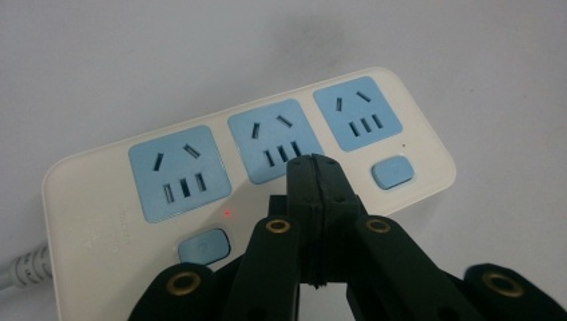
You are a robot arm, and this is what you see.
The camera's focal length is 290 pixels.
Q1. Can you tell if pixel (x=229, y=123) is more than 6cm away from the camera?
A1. yep

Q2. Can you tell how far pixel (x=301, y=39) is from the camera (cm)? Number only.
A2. 19.0

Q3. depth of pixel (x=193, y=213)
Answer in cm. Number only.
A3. 11.0

